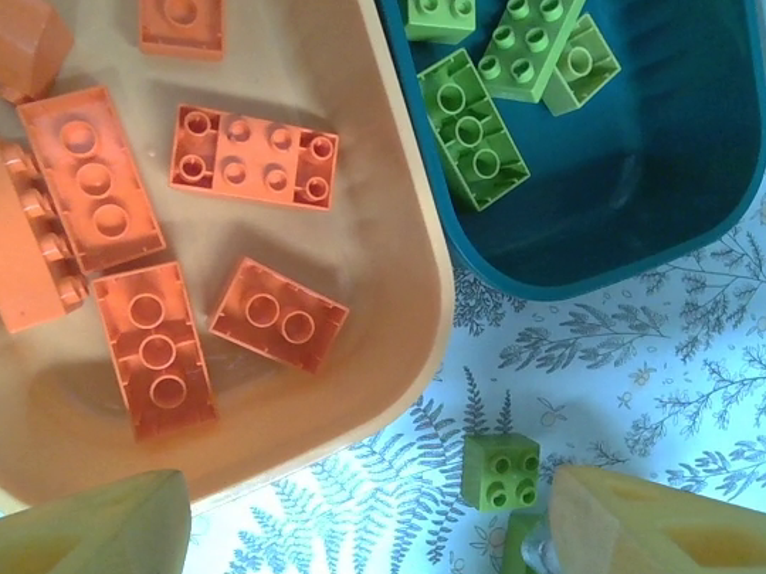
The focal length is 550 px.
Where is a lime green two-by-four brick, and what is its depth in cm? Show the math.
Position in the image: (483, 160)
Endpoints: (431, 67), (498, 197)
Size in pixels = sqrt((498 - 431)^2 + (197 - 67)^2) = 146 px
True size ≈ 6.3 cm
Distance = focal length * true size / size in pixels = 550 * 6.3 / 146 = 23.7 cm
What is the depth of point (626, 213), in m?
0.28
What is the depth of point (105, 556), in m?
0.07
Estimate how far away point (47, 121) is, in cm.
19.8
